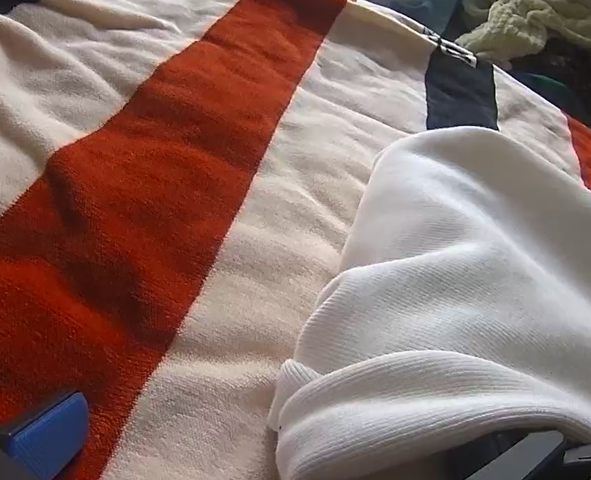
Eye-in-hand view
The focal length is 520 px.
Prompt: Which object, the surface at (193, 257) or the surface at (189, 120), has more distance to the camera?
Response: The surface at (189, 120) lies farther out.

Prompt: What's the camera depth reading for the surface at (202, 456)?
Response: Depth: 15.0 centimeters.

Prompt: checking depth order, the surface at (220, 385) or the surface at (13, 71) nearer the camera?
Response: The surface at (220, 385) is the nearer one.

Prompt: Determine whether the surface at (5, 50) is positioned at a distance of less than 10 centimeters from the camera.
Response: No.

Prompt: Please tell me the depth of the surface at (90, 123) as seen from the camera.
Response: About 25.6 centimeters.

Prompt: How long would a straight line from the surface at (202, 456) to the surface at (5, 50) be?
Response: My estimate is 26.8 centimeters.

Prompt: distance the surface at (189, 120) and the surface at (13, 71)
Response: It's about 11.2 centimeters.

